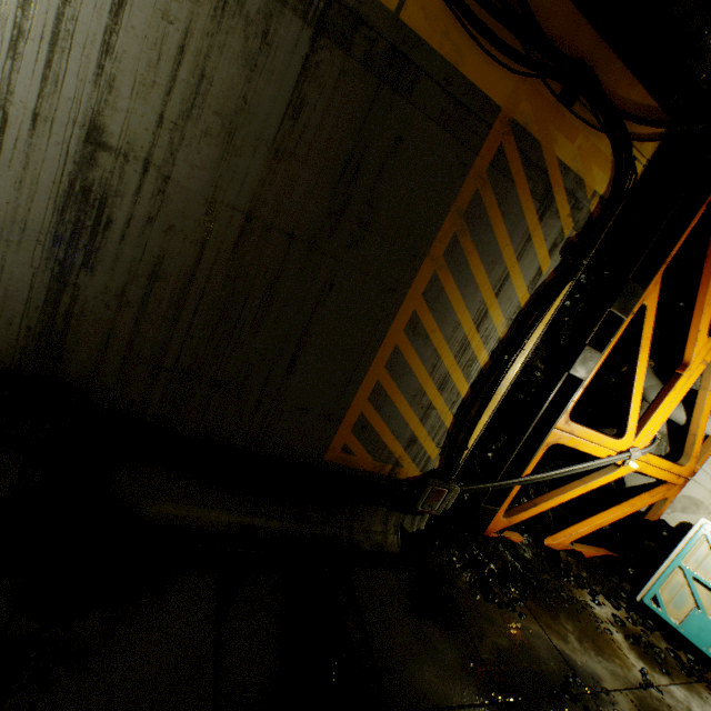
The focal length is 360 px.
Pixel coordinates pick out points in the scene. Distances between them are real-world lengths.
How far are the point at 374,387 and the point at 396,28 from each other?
351 centimetres

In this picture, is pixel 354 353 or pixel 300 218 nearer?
pixel 300 218

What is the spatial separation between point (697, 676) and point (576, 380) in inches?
198

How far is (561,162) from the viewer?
4035mm

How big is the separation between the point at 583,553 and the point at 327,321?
7.62 metres

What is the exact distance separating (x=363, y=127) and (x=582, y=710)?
674 cm

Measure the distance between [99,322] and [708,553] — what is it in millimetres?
9971

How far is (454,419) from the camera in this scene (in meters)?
4.98

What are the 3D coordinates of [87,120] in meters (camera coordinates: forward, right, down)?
(2.77, -2.09, -1.83)

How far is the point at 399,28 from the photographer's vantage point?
10.3 ft

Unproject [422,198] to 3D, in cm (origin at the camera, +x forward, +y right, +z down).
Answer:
(373, 71, -165)

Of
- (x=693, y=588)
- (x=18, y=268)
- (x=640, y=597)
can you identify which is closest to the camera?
(x=18, y=268)

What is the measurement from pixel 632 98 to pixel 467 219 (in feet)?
7.62

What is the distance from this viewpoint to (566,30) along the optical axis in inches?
139

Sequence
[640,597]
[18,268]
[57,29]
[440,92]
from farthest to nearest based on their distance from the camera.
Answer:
[640,597]
[440,92]
[18,268]
[57,29]

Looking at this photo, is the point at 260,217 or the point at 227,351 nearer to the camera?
the point at 260,217

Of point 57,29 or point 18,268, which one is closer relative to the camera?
point 57,29

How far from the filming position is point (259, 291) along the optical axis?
3.60 m

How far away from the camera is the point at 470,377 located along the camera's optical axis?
4.79 m

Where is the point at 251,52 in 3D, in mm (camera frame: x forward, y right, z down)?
(2902, -848, -2472)

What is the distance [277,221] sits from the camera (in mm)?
3416

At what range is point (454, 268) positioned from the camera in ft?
13.6

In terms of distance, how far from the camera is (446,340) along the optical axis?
14.6ft
